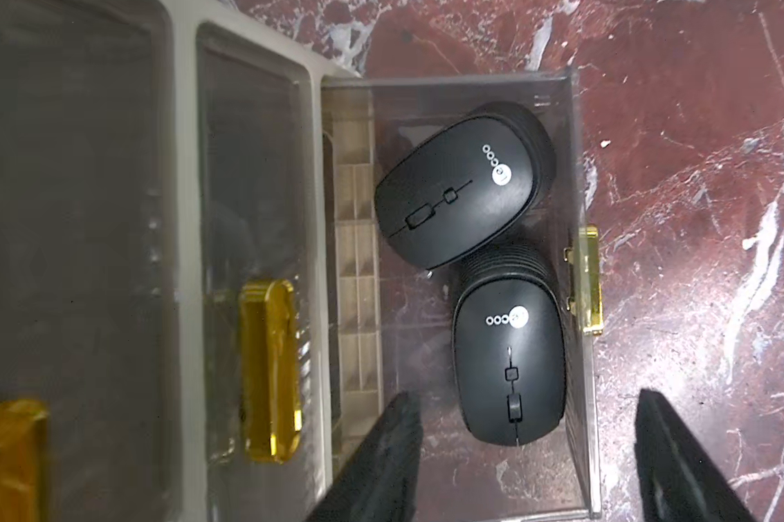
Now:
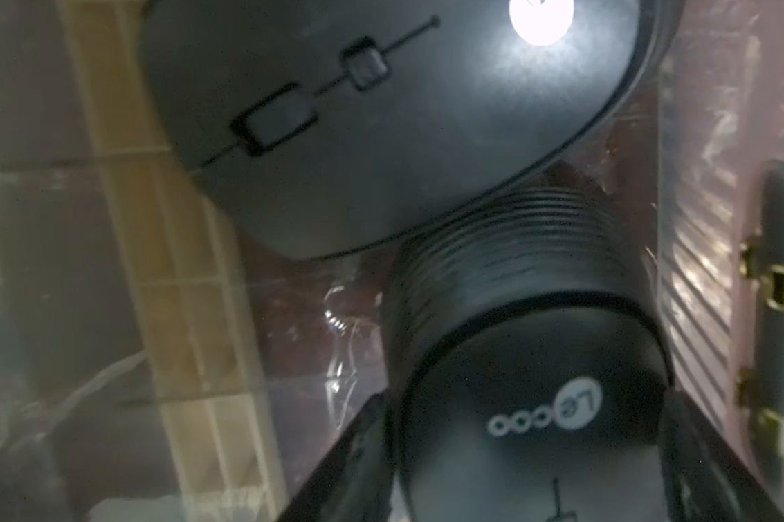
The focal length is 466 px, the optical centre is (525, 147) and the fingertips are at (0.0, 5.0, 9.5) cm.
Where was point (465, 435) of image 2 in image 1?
[477, 323]
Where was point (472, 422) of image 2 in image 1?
[480, 318]
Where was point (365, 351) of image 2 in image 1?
[429, 309]
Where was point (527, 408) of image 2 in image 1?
[499, 315]
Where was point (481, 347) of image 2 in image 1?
[482, 292]
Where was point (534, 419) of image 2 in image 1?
[502, 319]
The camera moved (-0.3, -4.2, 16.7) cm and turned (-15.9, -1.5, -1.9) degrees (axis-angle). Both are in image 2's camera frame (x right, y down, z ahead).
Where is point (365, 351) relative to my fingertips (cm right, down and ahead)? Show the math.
Same point in image 1: (429, 309)
Lens distortion: small
Corrected for the turn = (429, 309) rotated by (15.9, 1.5, 1.9) degrees = (444, 170)
Parallax in y = 170 − 351 = -181 px
Pixels from centre = 170 − 147 = 23 px
Depth = (focal length × move down − pixels from centre × move ahead) / parallax = (466 × (-4.2) − 23 × 16.7) / (-181) = (-1957.2 − 384.1) / (-181) = -2341.3 / (-181) = 12.9 cm
Right of the camera ≈ -4.5 cm
Down from the camera ≈ 5.3 cm
Offset = (right, down, depth) − fingertips = (-4.5, 5.3, 12.9) − (0.0, 5.0, 9.5) = (-4.5, 0.3, 3.4) cm
Between the fingers? no
